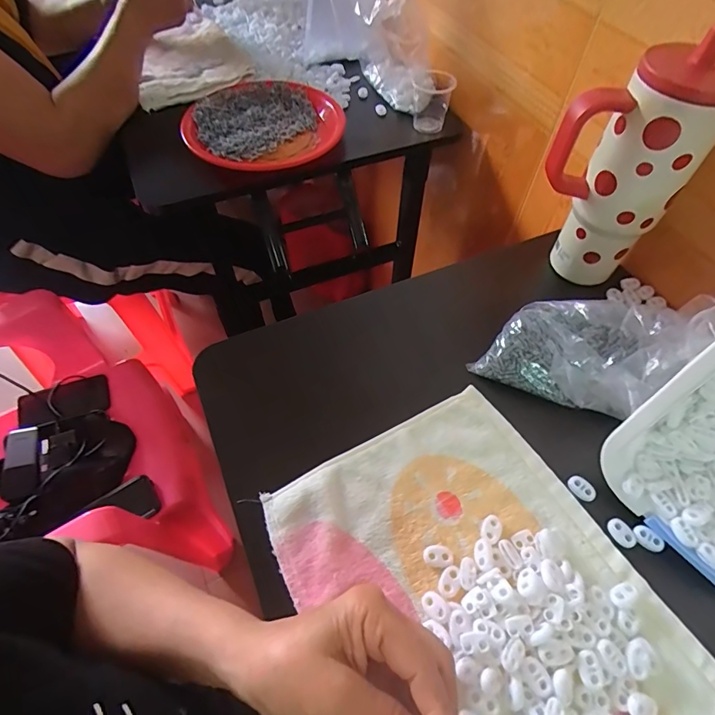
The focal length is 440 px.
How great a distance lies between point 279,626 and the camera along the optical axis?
253 mm

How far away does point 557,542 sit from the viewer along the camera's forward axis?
13.31 inches

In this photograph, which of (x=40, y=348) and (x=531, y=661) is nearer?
(x=531, y=661)

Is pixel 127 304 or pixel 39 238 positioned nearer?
pixel 39 238

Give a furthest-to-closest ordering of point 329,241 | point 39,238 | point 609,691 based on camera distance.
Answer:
point 329,241 → point 39,238 → point 609,691

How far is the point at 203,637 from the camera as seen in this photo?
0.874 feet

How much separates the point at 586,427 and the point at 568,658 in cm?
22.0

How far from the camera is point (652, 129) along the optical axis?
1.188ft

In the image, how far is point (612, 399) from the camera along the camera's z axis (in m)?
0.39

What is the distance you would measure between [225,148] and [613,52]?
0.50 metres

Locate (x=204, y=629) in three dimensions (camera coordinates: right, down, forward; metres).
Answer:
(-0.094, 0.167, 0.271)

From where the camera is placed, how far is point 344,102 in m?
0.74

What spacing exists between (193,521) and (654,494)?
76.7cm

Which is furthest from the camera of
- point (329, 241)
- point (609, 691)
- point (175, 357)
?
point (329, 241)

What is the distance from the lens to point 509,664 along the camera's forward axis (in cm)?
28.7

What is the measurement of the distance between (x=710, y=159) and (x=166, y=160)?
66.4 centimetres

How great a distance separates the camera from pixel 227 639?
0.849ft

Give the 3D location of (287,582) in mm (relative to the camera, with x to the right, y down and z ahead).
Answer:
(-52, 168, 329)

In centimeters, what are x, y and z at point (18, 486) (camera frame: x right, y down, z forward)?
(-62.6, 23.8, 81.7)

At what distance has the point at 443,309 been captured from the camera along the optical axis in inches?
19.65

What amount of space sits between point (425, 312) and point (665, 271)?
0.901ft

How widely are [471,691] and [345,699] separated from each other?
116 millimetres

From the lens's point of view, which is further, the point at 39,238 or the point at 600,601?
the point at 39,238
